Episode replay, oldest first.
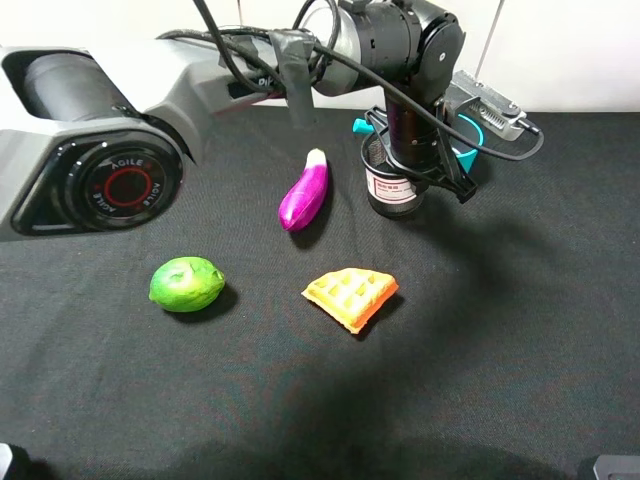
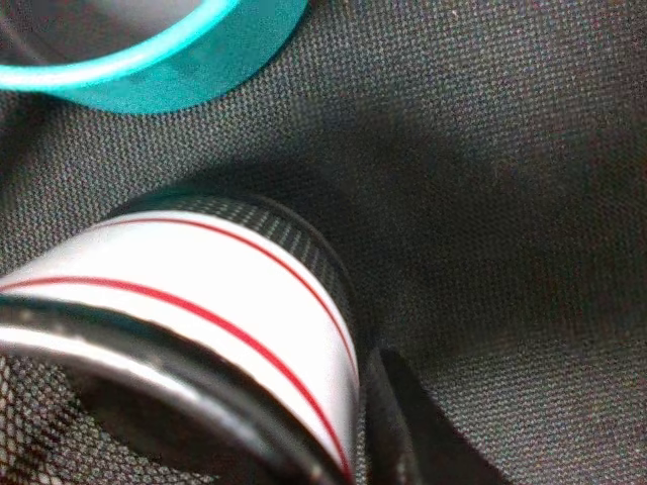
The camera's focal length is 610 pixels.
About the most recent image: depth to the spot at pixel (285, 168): 173 millimetres
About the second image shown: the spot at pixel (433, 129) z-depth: 171 millimetres
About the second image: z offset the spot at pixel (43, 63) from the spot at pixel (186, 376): 99 millimetres
